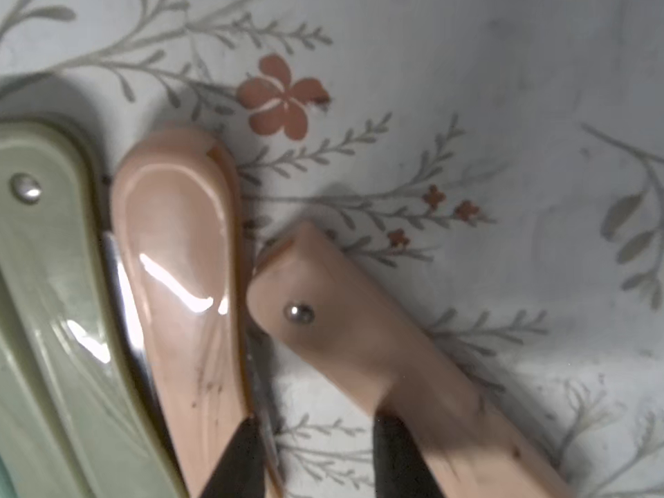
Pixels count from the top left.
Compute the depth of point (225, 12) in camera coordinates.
71mm
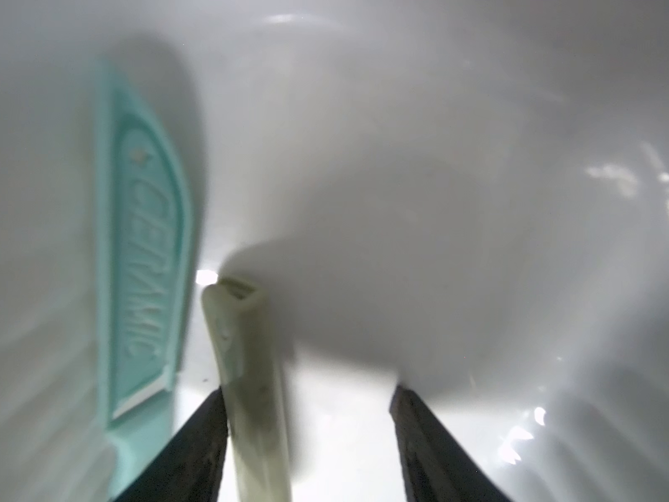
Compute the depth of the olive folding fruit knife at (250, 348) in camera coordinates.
75mm
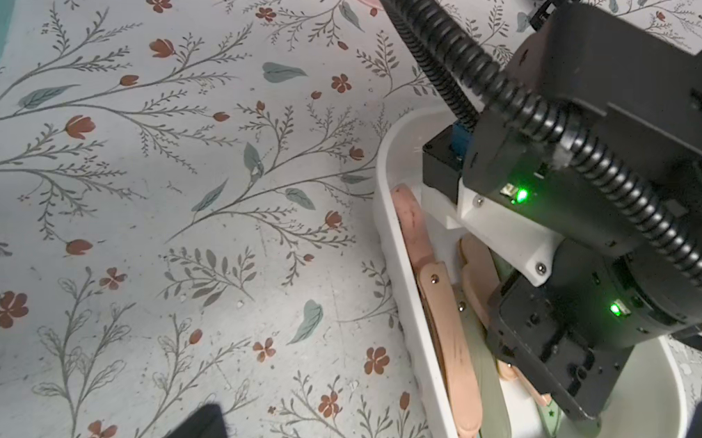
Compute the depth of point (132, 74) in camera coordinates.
353mm
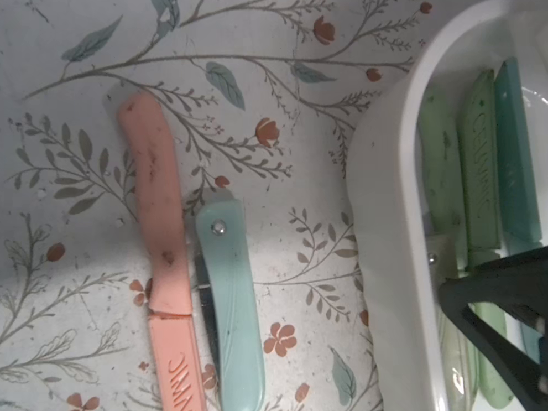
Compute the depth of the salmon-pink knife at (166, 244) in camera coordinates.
155mm
